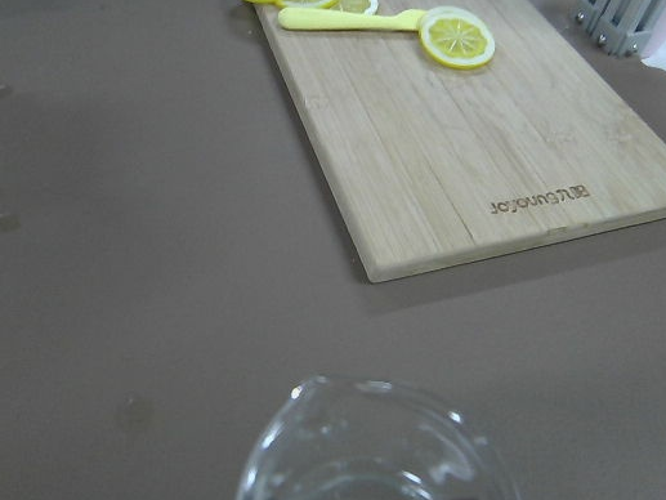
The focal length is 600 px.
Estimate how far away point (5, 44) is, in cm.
47.0
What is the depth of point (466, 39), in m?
0.469
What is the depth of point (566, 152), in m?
0.406
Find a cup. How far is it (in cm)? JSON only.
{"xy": [353, 445], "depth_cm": 28.4}
